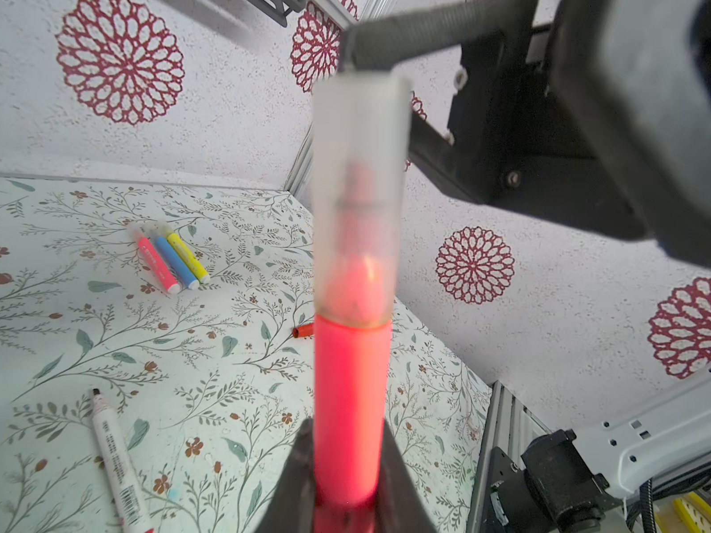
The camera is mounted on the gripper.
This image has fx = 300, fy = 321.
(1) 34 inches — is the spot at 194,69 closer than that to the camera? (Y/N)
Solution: Y.
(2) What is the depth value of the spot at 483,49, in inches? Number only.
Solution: 4.1
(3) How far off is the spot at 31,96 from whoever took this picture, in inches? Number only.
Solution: 15.3
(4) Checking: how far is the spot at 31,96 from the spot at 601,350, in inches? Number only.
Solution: 40.1
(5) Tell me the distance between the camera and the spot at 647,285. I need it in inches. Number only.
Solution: 21.8
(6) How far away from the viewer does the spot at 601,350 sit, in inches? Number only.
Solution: 23.7
